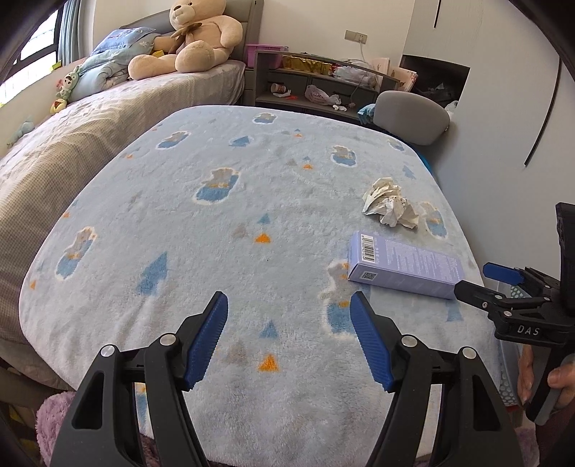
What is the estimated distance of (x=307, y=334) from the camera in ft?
0.591

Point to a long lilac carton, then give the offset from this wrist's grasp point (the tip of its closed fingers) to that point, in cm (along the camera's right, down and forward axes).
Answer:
[404,268], offset (11.6, -1.2, 6.8)

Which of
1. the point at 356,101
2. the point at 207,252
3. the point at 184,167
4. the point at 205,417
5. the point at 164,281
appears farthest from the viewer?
the point at 356,101

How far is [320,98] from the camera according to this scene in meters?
1.065

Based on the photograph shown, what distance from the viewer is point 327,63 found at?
3.897 feet

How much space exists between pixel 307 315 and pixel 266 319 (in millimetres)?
36

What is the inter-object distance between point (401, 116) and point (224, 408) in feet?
3.314

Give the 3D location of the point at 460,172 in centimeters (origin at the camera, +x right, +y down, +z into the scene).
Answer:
(68.6, -29.3, 64.9)

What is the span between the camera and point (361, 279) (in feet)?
0.699

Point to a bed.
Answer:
[54,144]

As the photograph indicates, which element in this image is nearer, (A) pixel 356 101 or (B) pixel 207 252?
(B) pixel 207 252

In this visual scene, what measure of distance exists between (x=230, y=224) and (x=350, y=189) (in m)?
0.188

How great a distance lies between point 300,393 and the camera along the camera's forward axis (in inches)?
5.76

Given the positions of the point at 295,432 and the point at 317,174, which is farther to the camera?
the point at 317,174

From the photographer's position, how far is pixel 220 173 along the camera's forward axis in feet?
1.011

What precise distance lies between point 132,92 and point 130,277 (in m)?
0.764

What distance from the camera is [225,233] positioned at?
0.238 meters

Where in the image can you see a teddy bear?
(194, 40)

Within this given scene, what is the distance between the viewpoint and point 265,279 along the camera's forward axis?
209 millimetres

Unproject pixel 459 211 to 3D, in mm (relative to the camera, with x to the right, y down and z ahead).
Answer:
(657, -133, 660)
